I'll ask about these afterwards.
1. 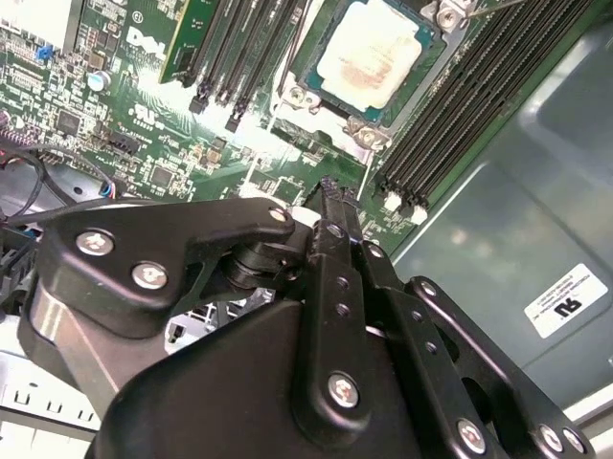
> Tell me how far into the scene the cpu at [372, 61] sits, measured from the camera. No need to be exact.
~0.19 m.
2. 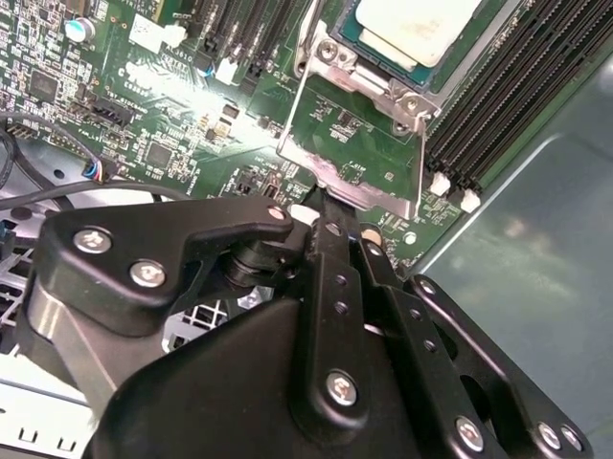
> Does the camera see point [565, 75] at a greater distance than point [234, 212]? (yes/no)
Yes.
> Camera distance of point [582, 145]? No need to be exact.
~0.17 m.
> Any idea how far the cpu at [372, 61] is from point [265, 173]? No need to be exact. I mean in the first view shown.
~0.09 m.
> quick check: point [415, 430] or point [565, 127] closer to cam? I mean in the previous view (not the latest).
Point [415, 430].
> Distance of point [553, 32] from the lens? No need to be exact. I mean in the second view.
~0.16 m.
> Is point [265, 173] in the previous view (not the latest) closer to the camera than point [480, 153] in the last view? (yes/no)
No.
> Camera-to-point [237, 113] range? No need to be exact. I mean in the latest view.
~0.18 m.
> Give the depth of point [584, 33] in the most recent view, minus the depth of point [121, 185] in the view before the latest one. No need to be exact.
-0.08 m.
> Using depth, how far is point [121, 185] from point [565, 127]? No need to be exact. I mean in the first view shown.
~0.25 m.
